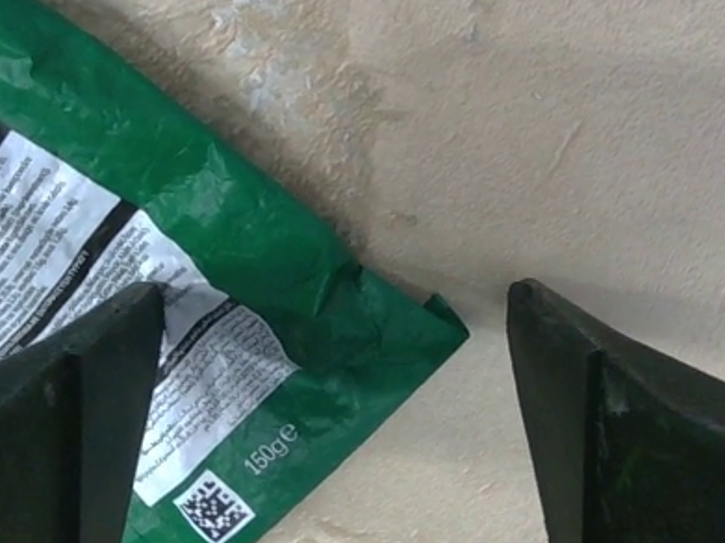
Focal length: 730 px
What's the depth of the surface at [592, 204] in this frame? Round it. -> About 6 inches
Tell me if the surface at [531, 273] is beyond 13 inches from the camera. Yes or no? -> No
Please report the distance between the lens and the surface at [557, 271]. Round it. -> About 6 inches
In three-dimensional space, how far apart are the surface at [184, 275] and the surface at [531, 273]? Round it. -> About 3 inches
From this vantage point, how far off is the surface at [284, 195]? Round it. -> About 5 inches
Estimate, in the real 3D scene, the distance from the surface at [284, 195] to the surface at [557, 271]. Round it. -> About 2 inches
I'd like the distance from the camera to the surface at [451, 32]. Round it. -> About 5 inches
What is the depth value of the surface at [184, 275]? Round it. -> About 6 inches
